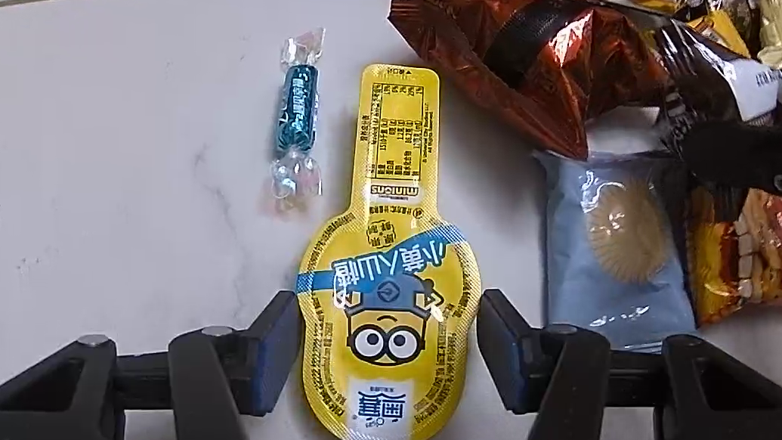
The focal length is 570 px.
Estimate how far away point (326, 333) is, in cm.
14.9
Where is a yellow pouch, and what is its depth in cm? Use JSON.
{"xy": [388, 271], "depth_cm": 15.7}
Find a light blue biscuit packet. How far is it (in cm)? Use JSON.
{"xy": [619, 240], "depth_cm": 18.2}
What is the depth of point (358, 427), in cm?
13.9
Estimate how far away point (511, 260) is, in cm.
19.0
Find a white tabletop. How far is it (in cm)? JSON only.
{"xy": [78, 195], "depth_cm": 17.6}
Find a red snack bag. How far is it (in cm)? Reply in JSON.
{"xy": [758, 248], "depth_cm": 17.7}
